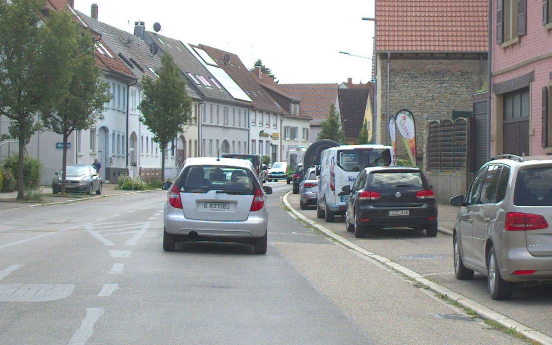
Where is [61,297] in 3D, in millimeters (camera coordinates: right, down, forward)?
(-2352, 1362, 15408)

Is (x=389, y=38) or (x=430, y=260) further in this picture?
(x=389, y=38)

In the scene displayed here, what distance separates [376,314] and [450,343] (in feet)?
7.14

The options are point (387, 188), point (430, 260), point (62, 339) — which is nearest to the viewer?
point (62, 339)

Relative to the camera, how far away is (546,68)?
37.0 meters

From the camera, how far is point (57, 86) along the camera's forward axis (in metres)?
54.8

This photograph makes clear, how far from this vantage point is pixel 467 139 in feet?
153

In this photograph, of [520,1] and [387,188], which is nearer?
[387,188]

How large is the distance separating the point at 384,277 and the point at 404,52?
52380mm

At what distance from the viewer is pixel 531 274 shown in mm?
15342

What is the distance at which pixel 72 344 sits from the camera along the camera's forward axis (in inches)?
447

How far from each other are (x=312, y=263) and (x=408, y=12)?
51.6 metres

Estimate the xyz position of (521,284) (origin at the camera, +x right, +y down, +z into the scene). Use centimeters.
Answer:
(275, 124, 1574)

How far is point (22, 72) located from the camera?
5410 cm

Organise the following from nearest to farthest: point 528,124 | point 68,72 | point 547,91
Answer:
point 547,91
point 528,124
point 68,72

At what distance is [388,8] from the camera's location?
7155cm

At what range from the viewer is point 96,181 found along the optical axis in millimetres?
64450

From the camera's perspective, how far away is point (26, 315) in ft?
45.1

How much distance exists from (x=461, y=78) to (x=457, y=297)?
54491 millimetres

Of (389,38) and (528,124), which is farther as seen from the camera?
(389,38)

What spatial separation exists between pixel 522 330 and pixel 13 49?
140ft

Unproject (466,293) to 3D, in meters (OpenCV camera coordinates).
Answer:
(2.27, 1.42, 16.73)

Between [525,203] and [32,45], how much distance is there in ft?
134
